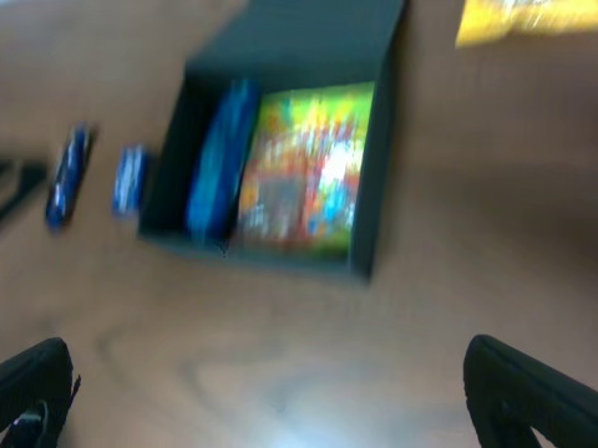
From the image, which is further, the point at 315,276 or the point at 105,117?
the point at 105,117

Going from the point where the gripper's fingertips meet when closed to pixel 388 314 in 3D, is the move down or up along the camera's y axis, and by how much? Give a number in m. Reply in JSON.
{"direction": "down", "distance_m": 0.041}

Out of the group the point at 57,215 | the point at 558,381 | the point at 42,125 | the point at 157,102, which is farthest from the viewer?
the point at 42,125

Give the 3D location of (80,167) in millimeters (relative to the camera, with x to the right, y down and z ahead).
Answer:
(-286, -74, 503)

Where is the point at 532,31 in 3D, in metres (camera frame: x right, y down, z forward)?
(0.214, -0.177, 0.389)

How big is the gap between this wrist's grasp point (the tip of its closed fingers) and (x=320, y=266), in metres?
0.211

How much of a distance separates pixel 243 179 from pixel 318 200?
3.29 inches

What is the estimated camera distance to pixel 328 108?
39.4 centimetres

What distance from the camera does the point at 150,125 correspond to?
50.3 cm

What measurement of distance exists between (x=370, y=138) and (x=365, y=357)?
0.585ft

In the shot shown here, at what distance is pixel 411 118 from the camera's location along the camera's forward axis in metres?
0.397

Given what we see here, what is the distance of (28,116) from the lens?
59.0cm

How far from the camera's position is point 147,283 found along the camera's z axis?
16.82 inches

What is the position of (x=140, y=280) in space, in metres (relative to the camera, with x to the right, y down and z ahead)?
(-0.175, 0.063, 0.431)

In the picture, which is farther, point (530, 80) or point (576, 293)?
point (530, 80)

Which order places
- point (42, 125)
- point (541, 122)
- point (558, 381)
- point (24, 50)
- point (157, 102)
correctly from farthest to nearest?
point (24, 50)
point (42, 125)
point (157, 102)
point (541, 122)
point (558, 381)

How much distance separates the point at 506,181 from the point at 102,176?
1.481 ft

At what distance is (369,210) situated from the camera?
0.334 m

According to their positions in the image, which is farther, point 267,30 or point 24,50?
point 24,50

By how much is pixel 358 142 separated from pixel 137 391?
1.062ft

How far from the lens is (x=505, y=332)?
12.55 inches

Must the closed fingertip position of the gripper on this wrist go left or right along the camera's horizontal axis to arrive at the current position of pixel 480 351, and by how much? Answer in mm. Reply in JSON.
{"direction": "right", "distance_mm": 49}

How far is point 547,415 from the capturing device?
7.3cm

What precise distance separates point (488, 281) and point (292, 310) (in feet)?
0.539

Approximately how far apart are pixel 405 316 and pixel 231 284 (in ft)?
0.541

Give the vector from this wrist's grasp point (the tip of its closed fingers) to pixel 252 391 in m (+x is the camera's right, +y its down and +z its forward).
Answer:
(-0.033, 0.115, 0.264)

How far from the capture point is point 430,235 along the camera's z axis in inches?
14.07
